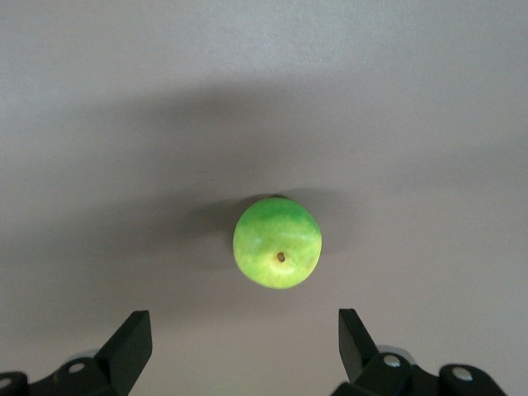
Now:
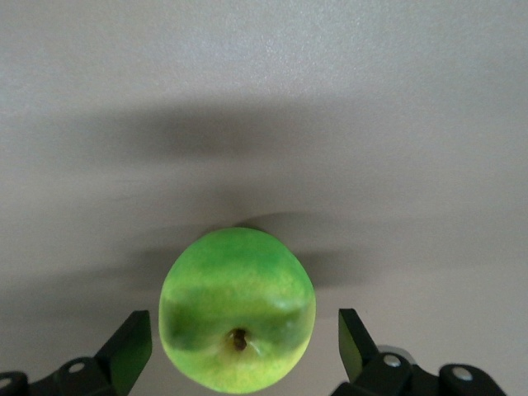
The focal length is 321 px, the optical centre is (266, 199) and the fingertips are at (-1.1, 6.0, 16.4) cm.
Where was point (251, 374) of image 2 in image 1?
[287, 275]
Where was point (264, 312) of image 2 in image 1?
[294, 240]
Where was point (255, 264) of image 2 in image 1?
[289, 215]
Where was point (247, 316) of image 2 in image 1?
[285, 242]
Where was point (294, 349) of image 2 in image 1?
[310, 262]
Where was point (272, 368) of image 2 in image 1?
[299, 272]
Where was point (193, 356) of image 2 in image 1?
[257, 265]
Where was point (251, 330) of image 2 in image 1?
[287, 250]
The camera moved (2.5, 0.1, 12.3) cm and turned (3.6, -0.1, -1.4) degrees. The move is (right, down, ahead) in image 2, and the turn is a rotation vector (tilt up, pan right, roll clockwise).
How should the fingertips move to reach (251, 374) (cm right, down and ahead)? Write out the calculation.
Match in image 1: (287, 275)
Lens distortion: small
Without the rotation = (287, 275) rotated by (-3.6, 0.1, 1.4) degrees = (286, 297)
Disparity in y = 297 - 374 = -77 px
Pixels from centre = 297 - 199 = 98 px
Depth = (focal length * move down - pixels from centre * move ahead) / disparity = (321 * 0.1 - 98 * 12.3) / (-77) = (32.1 - 1205.4) / (-77) = -1173.3 / (-77) = 15.2 cm
Right of the camera = (x - centre x) * depth / focal length = (251 - 266) * 15.2 / 321 = -0.7 cm
Down from the camera = (y - centre y) * depth / focal length = (374 - 199) * 15.2 / 321 = 8.3 cm
Offset = (right, down, depth) - fingertips = (-0.7, 8.3, 15.2) - (-1.1, 6.0, 16.4) = (0.4, 2.3, -1.2) cm
Between the fingers? no
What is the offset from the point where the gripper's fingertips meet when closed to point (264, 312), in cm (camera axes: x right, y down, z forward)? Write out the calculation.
Match in image 1: (294, 240)
Lens distortion: small
Without the rotation = (294, 240) rotated by (-3.6, 0.1, 1.4) degrees = (294, 261)
Disparity in y = 261 - 312 = -51 px
Pixels from centre = 261 - 199 = 62 px
Depth = (focal length * move down - pixels from centre * move ahead) / disparity = (321 * 0.1 - 62 * 12.3) / (-51) = (32.1 - 762.6) / (-51) = -730.5 / (-51) = 14.3 cm
Right of the camera = (x - centre x) * depth / focal length = (264 - 266) * 14.3 / 321 = -0.1 cm
Down from the camera = (y - centre y) * depth / focal length = (312 - 199) * 14.3 / 321 = 5.0 cm
Offset = (right, down, depth) - fingertips = (-0.1, 5.0, 14.3) - (-1.1, 6.0, 16.4) = (1.0, -1.0, -2.1) cm
Between the fingers? maybe
